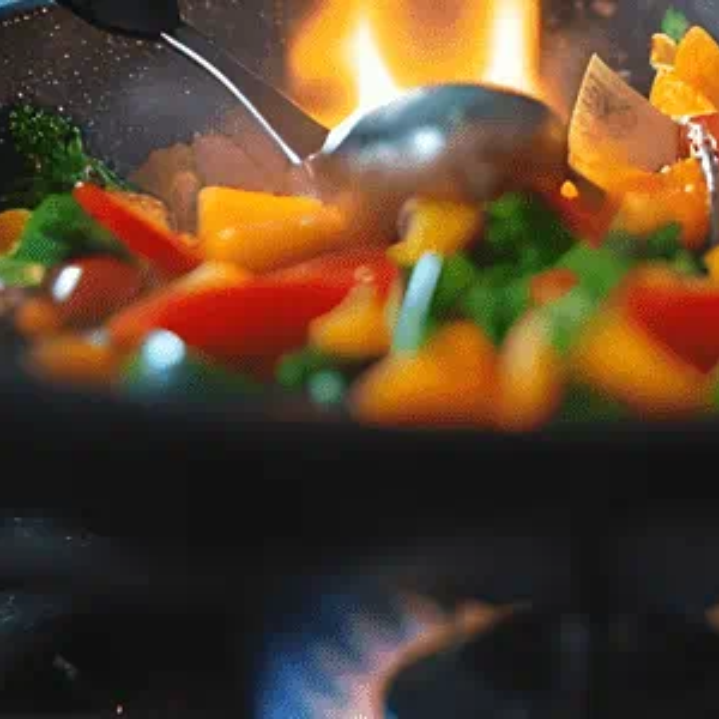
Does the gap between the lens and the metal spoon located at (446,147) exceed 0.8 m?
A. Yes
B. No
B. No
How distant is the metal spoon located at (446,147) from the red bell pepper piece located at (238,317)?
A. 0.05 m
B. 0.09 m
B. 0.09 m
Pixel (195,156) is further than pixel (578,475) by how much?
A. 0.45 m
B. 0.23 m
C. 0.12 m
B. 0.23 m
